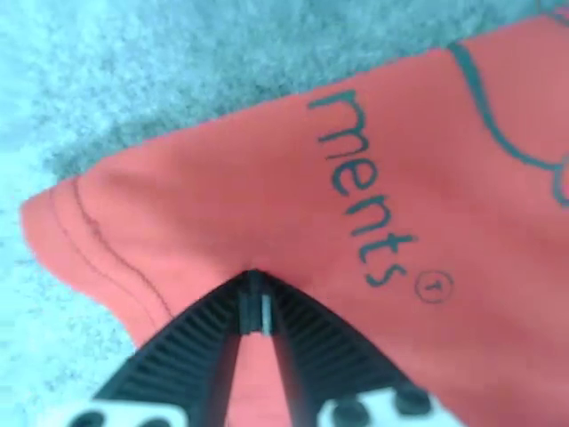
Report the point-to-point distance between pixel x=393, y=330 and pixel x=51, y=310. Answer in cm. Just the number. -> 11.1
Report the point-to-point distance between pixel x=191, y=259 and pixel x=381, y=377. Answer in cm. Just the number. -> 5.9
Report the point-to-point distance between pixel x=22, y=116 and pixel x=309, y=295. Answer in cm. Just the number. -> 9.4
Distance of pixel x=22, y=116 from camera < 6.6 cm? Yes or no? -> No.
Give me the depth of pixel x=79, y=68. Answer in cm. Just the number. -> 10.6
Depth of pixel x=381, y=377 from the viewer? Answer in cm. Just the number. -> 8.6
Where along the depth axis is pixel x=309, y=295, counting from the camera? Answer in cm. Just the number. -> 11.2
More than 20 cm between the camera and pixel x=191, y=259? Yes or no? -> No.
